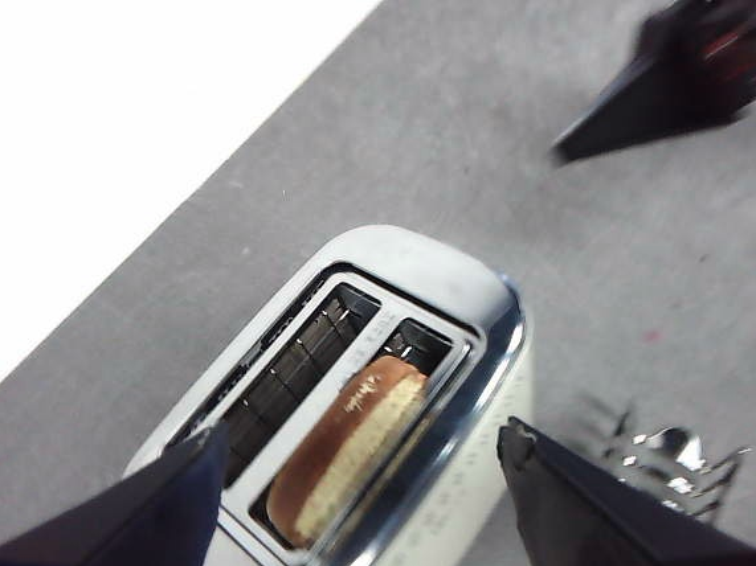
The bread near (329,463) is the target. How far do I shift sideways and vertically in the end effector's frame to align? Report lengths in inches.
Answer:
Left by 0.8 inches and down by 4.3 inches.
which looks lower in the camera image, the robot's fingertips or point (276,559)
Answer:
Point (276,559).
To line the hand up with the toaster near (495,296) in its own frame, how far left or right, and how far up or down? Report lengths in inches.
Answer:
Right by 2.9 inches and down by 1.6 inches.
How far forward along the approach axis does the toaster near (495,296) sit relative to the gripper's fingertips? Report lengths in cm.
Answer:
22.7 centimeters.
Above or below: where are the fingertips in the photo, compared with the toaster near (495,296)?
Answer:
Below.
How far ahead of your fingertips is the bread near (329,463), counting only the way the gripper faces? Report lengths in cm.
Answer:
16.2 centimeters.
